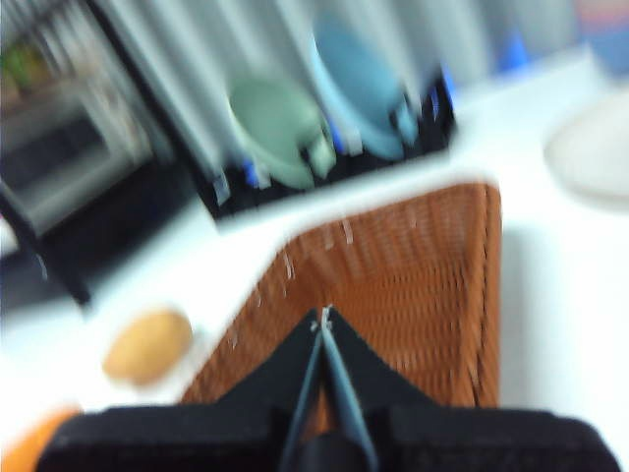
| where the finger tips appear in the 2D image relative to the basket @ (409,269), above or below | Below |
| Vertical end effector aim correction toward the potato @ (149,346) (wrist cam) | Down |
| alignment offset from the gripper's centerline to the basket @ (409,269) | Right 0.076 m / down 0.097 m |
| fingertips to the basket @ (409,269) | 0.275 m |
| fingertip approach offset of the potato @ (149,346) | 0.237 m |
